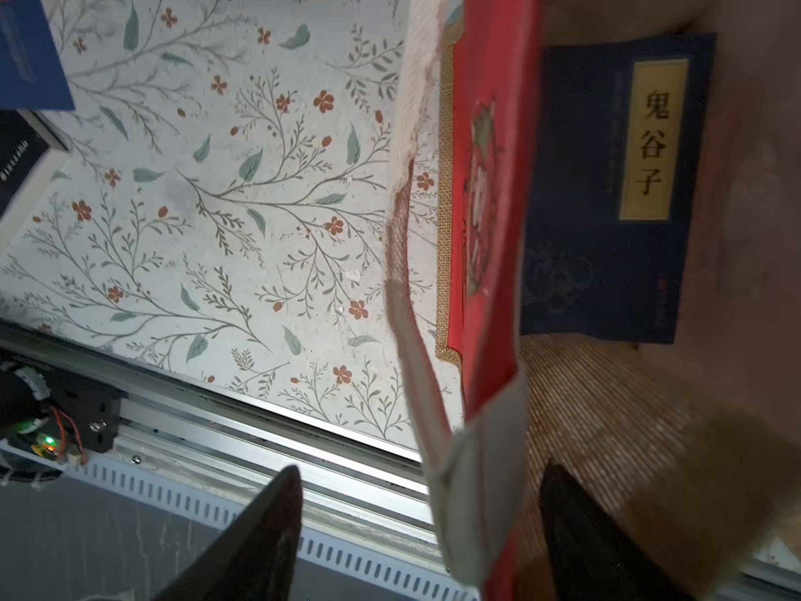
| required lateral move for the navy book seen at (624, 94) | right |
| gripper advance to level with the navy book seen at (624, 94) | 145 mm |
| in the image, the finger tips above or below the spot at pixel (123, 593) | above |
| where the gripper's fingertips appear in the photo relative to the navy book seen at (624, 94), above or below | below |
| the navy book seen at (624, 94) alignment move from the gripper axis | 104 mm right; 97 mm up |
